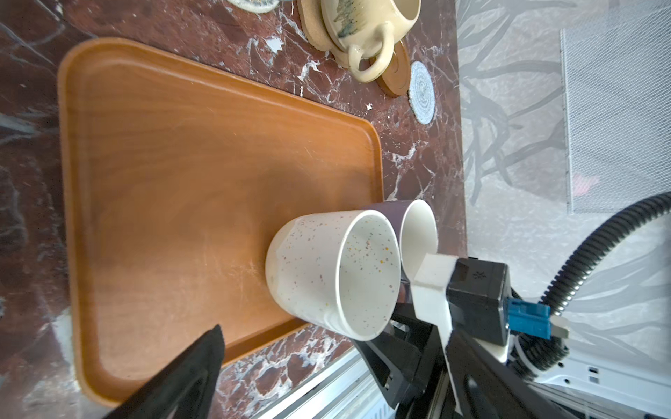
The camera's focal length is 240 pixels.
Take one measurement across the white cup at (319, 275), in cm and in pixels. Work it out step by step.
Real span: about 11.7 cm
Opposite edges: (265, 275), (399, 275)
Span in pixels = 399 - 265 = 134 px
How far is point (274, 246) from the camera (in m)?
0.20
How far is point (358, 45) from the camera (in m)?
0.26
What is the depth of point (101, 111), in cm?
15.0
